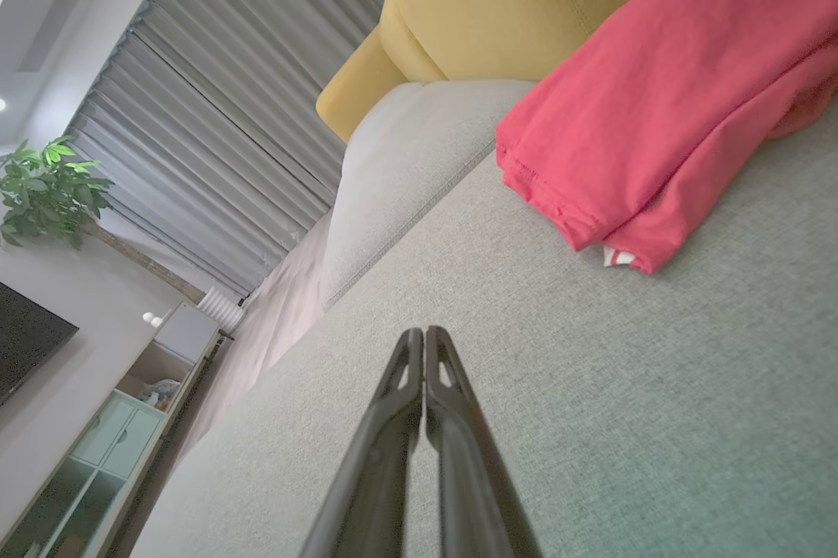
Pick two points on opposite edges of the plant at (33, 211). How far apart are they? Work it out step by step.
Real span ≈ 77.9 cm
Opposite edges: (10, 243), (76, 157)
Span in pixels = √((76 - 10)² + (243 - 157)²) = 108 px
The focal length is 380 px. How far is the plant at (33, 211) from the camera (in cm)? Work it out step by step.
Depth = focal length · real span / span in pixels = 380 · 77.9 / 108 = 274.1 cm
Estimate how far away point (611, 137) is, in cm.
19.5
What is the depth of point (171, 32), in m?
2.94
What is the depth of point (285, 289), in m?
2.82
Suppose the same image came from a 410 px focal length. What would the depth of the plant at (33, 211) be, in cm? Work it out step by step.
Depth = focal length · real span / span in pixels = 410 · 77.9 / 108 = 295.7 cm
